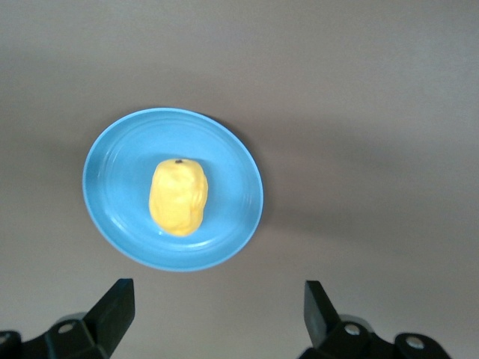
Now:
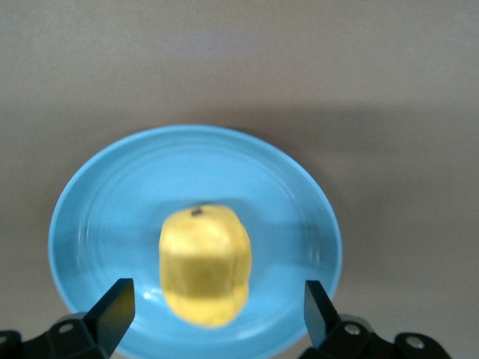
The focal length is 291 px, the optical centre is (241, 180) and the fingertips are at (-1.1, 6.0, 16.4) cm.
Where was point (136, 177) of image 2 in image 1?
[146, 134]
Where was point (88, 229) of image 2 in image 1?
[110, 158]
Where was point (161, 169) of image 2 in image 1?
[163, 132]
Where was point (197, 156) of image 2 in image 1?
[186, 129]
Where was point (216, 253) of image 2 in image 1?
[185, 186]
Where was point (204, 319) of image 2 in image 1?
[171, 227]
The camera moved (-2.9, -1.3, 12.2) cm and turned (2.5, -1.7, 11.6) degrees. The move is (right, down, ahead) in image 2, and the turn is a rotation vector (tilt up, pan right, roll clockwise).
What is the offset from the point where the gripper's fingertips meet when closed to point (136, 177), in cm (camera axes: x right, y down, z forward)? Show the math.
Same point in image 1: (146, 134)
Lens distortion: small
With the camera's turn undone = (146, 134) rotated by (-2.5, 1.7, -11.6) degrees = (150, 166)
Parallax in x = 150 - 136 = 14 px
Pixels from centre = 150 - 241 = -91 px
Depth = (focal length * move right - pixels from centre * move ahead) / parallax = (291 * (-2.9) - (-91) * 12.2) / 14 = (-843.9 - (-1110.2)) / 14 = 266.3 / 14 = 19.0 cm
Right of the camera = (x - centre x) * depth / focal length = (136 - 241) * 19.0 / 291 = -6.9 cm
Down from the camera = (y - centre y) * depth / focal length = (177 - 180) * 19.0 / 291 = -0.2 cm
From the fingertips = (right, down, depth) - fingertips = (-6.9, -0.2, 19.0) - (-1.1, 6.0, 16.4) = (-5.8, -6.2, 2.6) cm
Between the fingers? no
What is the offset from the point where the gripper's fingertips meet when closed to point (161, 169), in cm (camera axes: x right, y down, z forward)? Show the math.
Same point in image 1: (163, 132)
Lens distortion: small
With the camera's turn undone = (163, 132) rotated by (-2.5, 1.7, -11.6) degrees = (166, 161)
Parallax in y = 161 - 169 = -8 px, too small to triangulate
Depth: about 19.3 cm
Right of the camera = (x - centre x) * depth / focal length = (161 - 241) * 19.3 / 291 = -5.3 cm
Down from the camera = (y - centre y) * depth / focal length = (169 - 180) * 19.3 / 291 = -0.7 cm
From the fingertips = (right, down, depth) - fingertips = (-5.3, -0.7, 19.3) - (-1.1, 6.0, 16.4) = (-4.2, -6.7, 2.9) cm
Between the fingers? no
